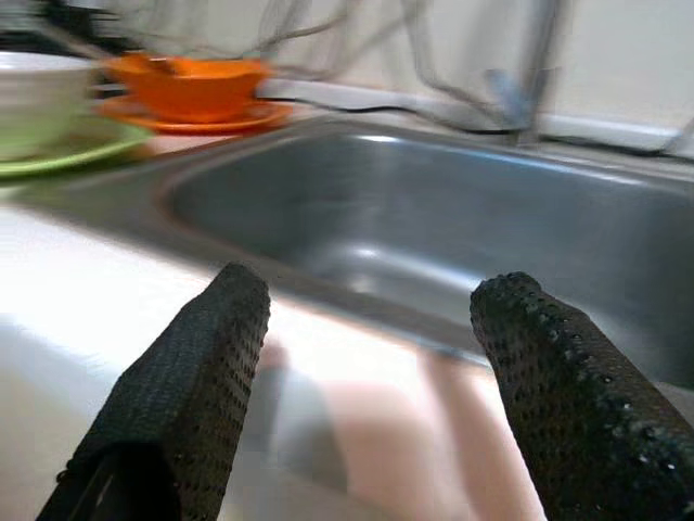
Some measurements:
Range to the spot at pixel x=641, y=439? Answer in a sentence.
Measured from the camera, the spot at pixel x=641, y=439 is 2.2 inches away.

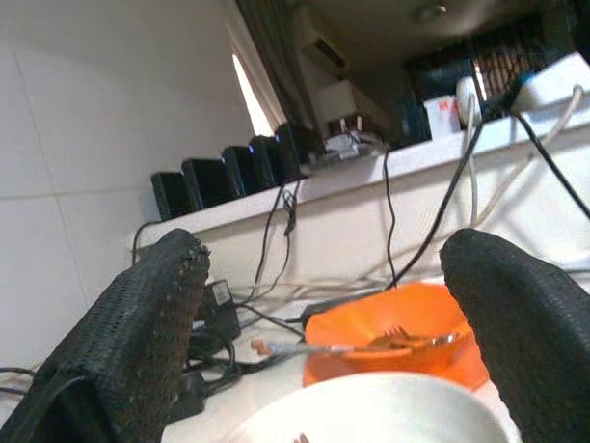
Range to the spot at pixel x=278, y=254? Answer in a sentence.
Measured from the camera, the spot at pixel x=278, y=254 is 27.9 inches away.

